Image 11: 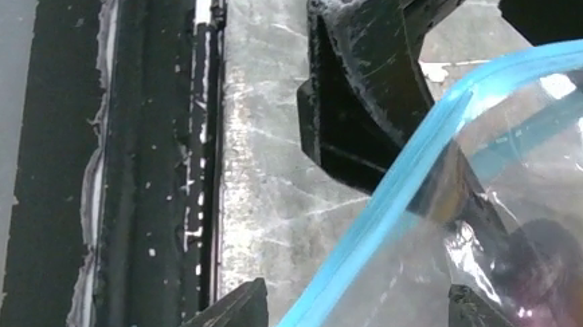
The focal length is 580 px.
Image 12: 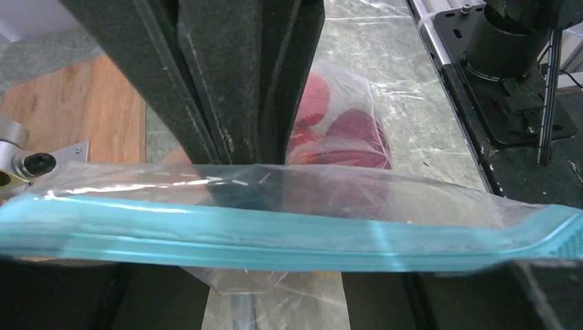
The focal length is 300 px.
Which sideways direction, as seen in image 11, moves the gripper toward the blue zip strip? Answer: Right
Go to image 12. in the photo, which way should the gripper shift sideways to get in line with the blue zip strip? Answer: Left
